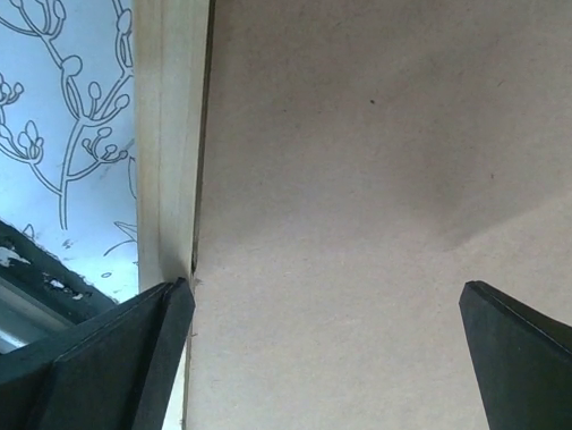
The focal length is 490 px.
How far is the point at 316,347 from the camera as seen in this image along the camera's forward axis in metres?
0.185

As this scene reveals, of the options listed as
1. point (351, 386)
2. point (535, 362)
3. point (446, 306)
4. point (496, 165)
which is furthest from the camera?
point (351, 386)

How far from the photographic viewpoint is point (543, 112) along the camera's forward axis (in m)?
0.127

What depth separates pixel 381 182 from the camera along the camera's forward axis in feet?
0.452

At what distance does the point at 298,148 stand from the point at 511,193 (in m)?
0.069

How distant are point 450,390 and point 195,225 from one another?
0.483 feet

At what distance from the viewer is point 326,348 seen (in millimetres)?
186

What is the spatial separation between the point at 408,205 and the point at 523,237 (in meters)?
0.046

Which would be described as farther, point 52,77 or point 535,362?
point 52,77

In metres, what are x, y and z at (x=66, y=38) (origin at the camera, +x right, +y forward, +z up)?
(-0.050, 0.117, 0.041)

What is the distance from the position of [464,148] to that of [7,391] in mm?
116

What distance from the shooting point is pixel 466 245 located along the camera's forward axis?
0.157m

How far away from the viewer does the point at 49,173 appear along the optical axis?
0.456 ft

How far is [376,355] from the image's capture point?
192 millimetres

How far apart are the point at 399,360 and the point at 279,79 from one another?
0.426 feet

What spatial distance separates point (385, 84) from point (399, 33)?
0.041 feet

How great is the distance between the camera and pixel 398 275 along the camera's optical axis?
16.3 centimetres

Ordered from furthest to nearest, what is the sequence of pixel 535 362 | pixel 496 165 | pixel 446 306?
pixel 446 306 → pixel 496 165 → pixel 535 362

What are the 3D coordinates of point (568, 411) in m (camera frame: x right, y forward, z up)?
(0.048, 0.078, -0.033)

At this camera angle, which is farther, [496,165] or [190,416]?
[190,416]

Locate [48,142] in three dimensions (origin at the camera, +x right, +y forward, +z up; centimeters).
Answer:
(-6.2, 13.3, 1.9)

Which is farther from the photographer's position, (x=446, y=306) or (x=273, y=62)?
(x=446, y=306)

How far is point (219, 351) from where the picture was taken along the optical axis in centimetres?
18.1
